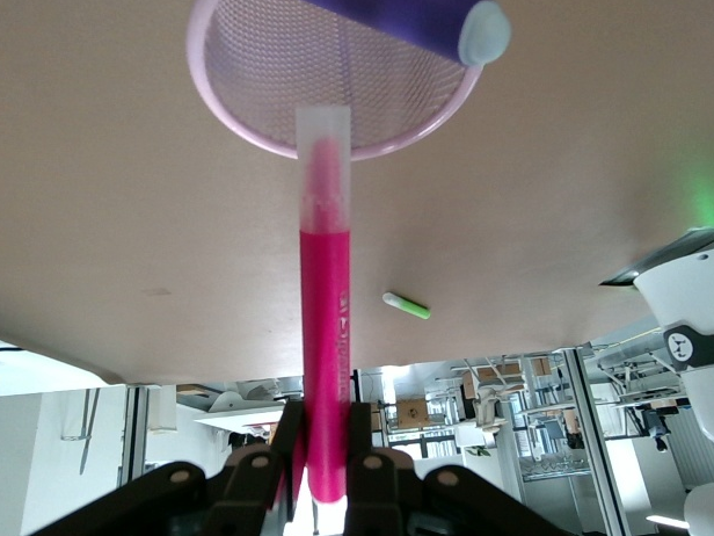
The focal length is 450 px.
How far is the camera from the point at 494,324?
2.860ft

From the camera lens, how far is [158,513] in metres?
0.099

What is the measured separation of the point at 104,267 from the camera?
46.9 centimetres

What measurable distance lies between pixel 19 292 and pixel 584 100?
0.596 metres

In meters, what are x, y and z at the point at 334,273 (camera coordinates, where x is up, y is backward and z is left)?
(-0.001, -0.125, 0.006)

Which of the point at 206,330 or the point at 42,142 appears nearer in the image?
the point at 42,142

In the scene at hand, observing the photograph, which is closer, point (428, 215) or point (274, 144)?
point (274, 144)

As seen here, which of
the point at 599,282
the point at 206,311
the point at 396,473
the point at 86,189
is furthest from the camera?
the point at 599,282

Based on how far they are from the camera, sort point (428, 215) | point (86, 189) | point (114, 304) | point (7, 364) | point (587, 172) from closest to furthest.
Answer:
point (86, 189) < point (587, 172) < point (428, 215) < point (114, 304) < point (7, 364)

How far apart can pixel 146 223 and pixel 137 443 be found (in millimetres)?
947

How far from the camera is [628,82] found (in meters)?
0.286

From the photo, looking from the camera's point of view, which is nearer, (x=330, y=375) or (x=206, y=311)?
(x=330, y=375)

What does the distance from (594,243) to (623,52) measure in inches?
12.40

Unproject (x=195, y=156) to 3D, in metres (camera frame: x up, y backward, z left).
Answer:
(0.079, -0.314, 0.113)

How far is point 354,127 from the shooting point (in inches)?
6.84

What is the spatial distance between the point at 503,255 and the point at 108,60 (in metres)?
0.449

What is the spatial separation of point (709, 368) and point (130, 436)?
3.894 ft

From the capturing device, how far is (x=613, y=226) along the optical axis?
0.495 meters

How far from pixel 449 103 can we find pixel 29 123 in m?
0.261

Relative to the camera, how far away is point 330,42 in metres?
0.159

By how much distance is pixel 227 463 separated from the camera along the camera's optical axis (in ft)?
0.394

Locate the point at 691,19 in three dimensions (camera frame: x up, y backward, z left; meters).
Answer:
(0.137, -0.244, -0.185)

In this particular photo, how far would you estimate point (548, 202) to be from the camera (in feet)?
1.404
